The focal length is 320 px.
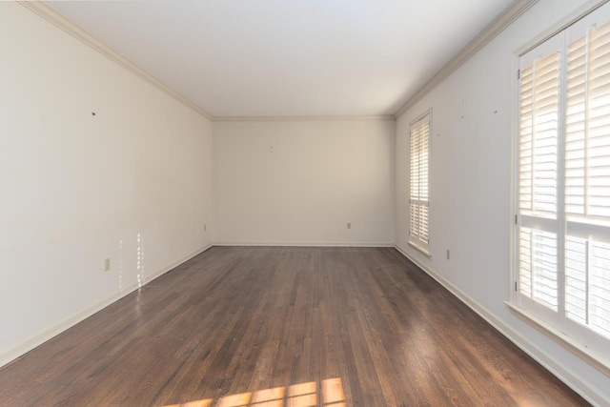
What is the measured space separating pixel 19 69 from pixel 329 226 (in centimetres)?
518

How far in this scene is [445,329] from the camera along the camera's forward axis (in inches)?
106

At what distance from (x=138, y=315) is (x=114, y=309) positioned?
36 cm

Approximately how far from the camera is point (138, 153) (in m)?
3.90

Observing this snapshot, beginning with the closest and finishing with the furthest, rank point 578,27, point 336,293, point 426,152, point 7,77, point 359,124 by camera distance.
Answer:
point 578,27 < point 7,77 < point 336,293 < point 426,152 < point 359,124

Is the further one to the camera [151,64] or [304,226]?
[304,226]

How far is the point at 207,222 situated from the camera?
635 centimetres

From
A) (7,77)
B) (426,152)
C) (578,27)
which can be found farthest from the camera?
(426,152)

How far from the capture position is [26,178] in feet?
7.79

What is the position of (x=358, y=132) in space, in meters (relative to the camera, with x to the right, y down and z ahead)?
(1.09, -1.45, 6.45)

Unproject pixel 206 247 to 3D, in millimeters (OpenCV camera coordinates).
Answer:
(-1957, 870, 6297)

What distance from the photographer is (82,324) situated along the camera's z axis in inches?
110

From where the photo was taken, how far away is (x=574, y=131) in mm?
1889

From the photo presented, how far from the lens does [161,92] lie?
4.46 m

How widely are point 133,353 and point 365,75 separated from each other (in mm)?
3813

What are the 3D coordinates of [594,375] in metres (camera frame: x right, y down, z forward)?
(1.59, 0.94, 1.75)

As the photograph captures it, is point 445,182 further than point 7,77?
Yes

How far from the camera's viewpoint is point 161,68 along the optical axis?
151 inches

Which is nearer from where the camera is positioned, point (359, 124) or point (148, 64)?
point (148, 64)

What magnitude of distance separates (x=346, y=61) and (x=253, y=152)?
3.41 meters

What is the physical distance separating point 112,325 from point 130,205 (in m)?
1.45

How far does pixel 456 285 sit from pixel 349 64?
279cm

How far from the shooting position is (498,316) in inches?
105
